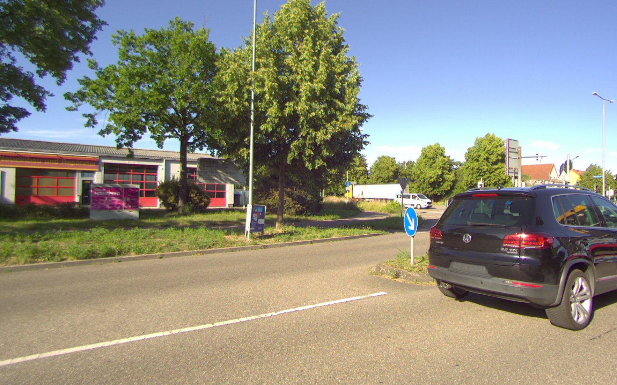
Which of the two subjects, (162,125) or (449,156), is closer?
(162,125)

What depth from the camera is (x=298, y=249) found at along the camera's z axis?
1029cm

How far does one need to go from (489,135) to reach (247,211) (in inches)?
2398

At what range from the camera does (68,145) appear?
27661mm

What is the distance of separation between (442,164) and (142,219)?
2454 inches

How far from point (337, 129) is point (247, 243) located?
16.5 feet

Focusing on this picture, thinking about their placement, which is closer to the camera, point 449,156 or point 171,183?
point 171,183

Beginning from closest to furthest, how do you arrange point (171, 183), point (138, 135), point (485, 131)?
point (171, 183) → point (138, 135) → point (485, 131)

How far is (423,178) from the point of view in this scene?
6908cm

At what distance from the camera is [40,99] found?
33.4 ft

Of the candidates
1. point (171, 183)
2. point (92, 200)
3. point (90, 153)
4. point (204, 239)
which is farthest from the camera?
point (90, 153)

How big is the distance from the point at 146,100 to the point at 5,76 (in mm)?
8172

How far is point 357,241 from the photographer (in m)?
11.8

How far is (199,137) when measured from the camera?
21.1m

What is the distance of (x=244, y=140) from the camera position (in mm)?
12250

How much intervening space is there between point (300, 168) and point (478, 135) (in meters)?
56.3

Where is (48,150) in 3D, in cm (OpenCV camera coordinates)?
(-1878, -289, 2521)

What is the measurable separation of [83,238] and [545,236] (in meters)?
11.1

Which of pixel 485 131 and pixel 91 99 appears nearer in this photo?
pixel 91 99

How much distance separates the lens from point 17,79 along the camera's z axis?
28.9 ft

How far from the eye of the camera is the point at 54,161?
25612 mm

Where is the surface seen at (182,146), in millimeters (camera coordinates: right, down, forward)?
(-7056, -2471, 19431)

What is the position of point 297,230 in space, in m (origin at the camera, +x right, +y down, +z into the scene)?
(-0.43, 1.43, 13.41)
